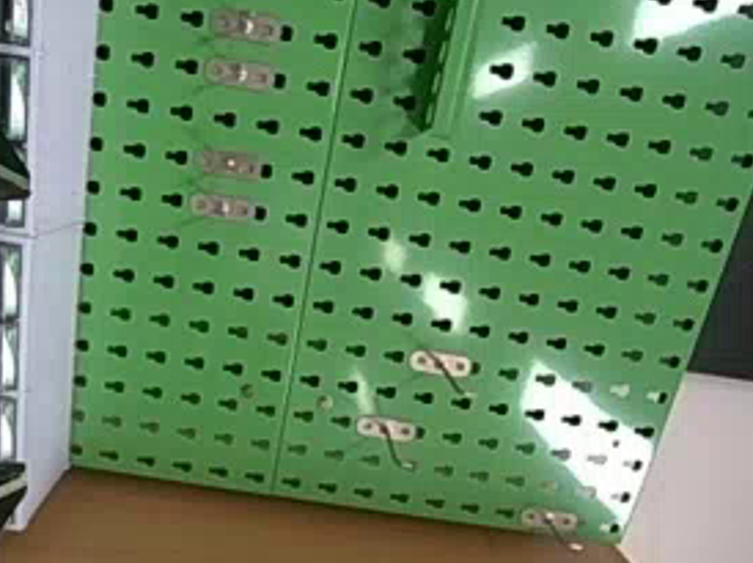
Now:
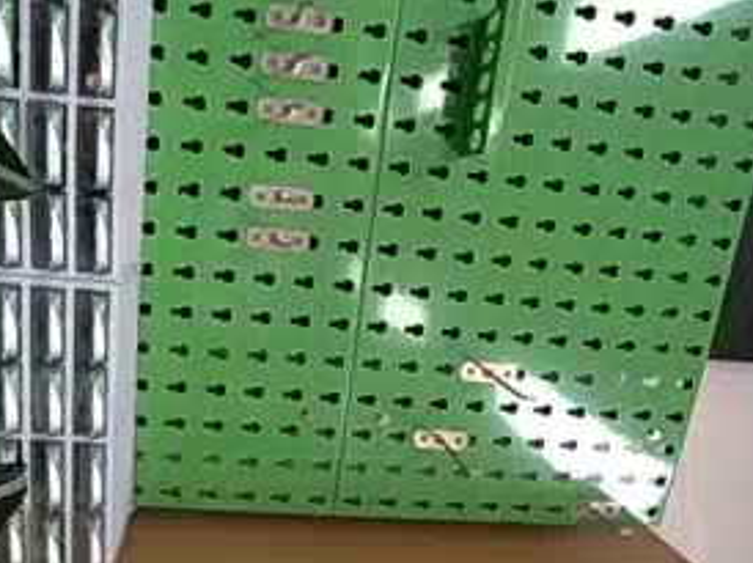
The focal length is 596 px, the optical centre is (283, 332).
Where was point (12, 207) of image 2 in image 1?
out of view
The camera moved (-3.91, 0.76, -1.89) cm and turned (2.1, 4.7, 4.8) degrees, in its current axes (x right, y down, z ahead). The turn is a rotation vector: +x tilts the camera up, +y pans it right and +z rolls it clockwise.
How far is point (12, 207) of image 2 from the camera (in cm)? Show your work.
Same point in image 1: out of view, so can't triangulate
Estimated depth ≈ 60.7 cm
